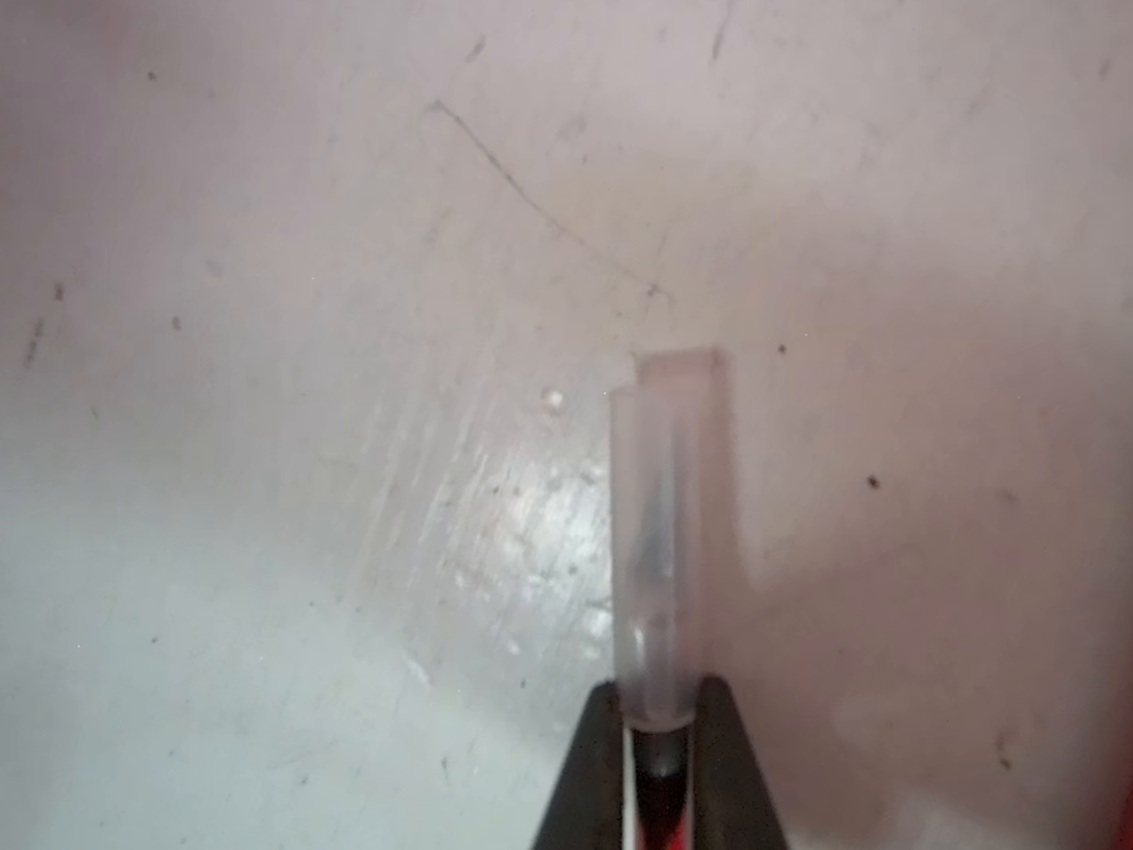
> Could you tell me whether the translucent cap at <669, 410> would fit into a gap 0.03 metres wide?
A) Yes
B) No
A
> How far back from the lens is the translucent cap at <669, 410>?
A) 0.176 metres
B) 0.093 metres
B
